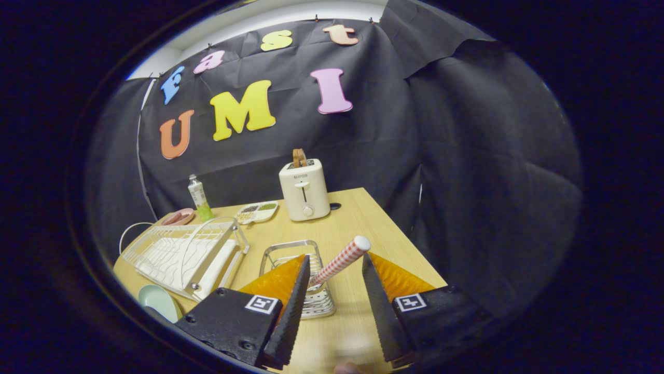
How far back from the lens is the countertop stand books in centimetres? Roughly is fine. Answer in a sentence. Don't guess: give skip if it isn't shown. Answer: skip
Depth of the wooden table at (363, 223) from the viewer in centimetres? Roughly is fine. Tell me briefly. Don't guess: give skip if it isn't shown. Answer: 40 centimetres or so.
